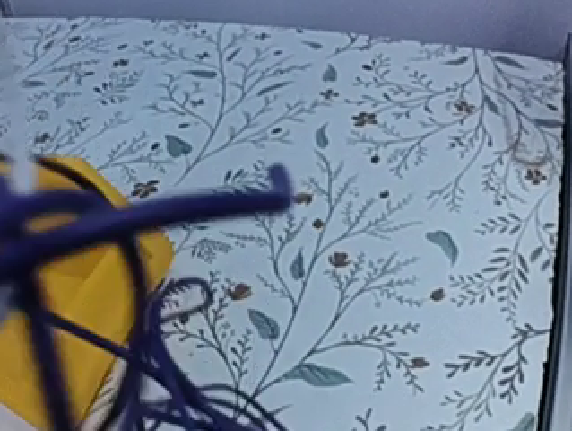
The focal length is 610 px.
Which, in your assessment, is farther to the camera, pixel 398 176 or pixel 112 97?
pixel 112 97

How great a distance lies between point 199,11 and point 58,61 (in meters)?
0.180

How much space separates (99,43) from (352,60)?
0.861 ft

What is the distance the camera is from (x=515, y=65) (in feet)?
1.589

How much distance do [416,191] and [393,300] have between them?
90 mm

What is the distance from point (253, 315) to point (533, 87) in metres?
0.305

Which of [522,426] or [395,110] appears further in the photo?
[395,110]

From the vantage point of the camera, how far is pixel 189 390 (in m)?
0.271

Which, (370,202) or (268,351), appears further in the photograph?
(370,202)

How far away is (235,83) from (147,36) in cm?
15.5

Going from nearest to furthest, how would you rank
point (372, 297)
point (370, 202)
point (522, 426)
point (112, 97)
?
point (522, 426)
point (372, 297)
point (370, 202)
point (112, 97)

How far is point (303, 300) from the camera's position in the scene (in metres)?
0.308

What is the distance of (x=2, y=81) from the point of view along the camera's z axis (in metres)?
0.550

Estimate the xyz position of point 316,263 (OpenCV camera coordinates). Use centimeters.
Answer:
(1.6, 2.6, 32.9)

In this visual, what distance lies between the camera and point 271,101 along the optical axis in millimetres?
464

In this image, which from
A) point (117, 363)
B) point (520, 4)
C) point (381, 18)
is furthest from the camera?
point (381, 18)

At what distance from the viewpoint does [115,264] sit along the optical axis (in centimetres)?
27.6

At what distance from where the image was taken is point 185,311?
30.8 centimetres

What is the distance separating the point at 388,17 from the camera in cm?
58.9

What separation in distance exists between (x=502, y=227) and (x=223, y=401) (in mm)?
185

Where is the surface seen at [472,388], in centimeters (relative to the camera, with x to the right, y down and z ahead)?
(8.4, 7.8, 25.9)

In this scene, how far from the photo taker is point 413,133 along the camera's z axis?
0.416m

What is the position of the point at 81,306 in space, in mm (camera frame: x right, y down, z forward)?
(-89, 39, 254)
